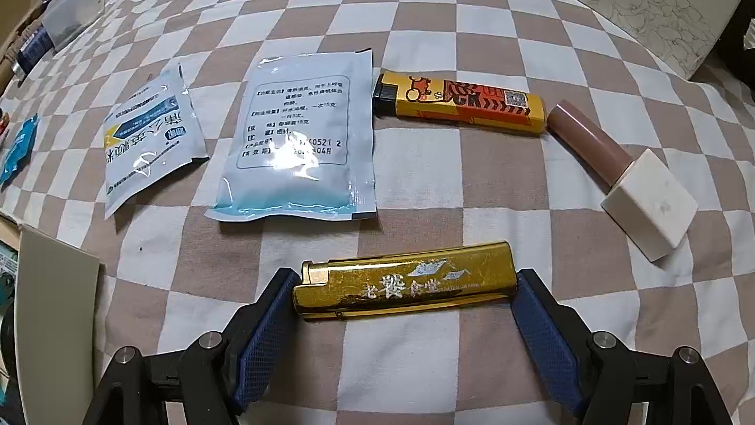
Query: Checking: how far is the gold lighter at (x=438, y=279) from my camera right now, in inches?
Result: 4.1
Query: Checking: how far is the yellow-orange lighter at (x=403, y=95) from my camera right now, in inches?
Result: 5.5
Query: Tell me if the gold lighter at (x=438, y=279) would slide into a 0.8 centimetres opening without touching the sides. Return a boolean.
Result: False
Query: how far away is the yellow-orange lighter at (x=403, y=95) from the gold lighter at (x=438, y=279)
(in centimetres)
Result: 8.0
